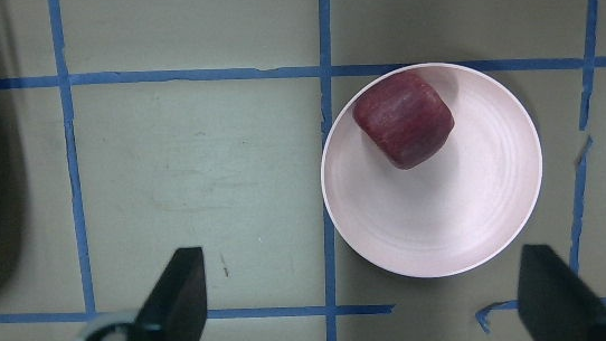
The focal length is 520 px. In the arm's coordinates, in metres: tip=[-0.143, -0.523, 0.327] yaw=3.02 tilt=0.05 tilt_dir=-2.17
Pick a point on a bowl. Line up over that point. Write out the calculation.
Bowl: pixel (437, 218)
Going straight down, the gripper lands at: (336, 121)
Offset right in the image ≈ 0.095 m
Offset up in the image ≈ -0.097 m
Image right, in the arm's axes = (cos(yaw), sin(yaw)) = (cos(3.02), sin(3.02)) = (-0.993, 0.121)
Image up, in the arm's axes = (-sin(yaw), cos(yaw)) = (-0.121, -0.993)
Move = offset right × image right + offset up × image up = 0.095 × (-0.993, 0.121) + (-0.097) × (-0.121, -0.993) = (-0.083, 0.108) m
Goal = tip + move = (-0.143, -0.523) + (-0.083, 0.108) = (-0.226, -0.415) m
Distance to move = √((-0.083)² + 0.108²) = 0.136 m
Already lined up (within 0.02 m)? 0.136 ≥ 0.02, so no
